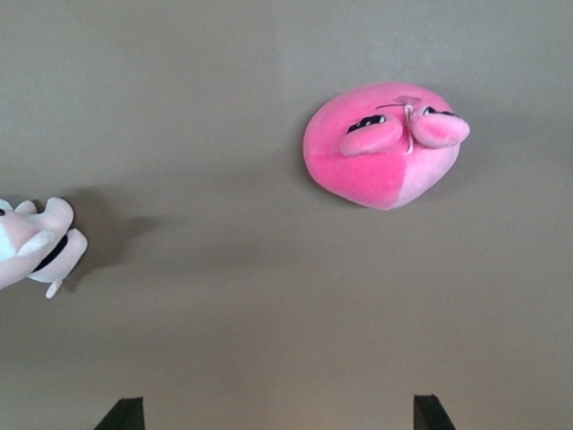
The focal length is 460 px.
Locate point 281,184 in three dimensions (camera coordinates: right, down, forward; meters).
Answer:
(-0.006, -0.042, 0.657)

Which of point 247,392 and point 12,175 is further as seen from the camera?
point 247,392

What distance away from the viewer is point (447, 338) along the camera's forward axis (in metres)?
0.69

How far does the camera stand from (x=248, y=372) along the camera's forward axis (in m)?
0.73

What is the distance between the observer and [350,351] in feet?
2.33

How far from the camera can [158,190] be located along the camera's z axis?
67.4 cm

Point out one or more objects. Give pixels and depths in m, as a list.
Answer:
- pink toy (383, 147): 0.448 m
- dog plush (1, 245): 0.554 m

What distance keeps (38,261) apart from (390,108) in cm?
48.1

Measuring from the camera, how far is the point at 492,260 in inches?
25.82

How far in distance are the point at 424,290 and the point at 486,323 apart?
112mm

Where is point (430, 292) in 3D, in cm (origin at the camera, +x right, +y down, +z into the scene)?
(21.8, 11.7, 67.5)

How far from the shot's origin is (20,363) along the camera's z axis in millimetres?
762

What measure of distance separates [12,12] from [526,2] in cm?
67.0

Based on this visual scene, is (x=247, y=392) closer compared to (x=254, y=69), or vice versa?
(x=254, y=69)

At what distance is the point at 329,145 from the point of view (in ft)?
1.71

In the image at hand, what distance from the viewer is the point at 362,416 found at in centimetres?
73.6

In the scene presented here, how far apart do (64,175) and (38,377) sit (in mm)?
352

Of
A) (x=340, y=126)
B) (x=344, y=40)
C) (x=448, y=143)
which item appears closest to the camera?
(x=448, y=143)
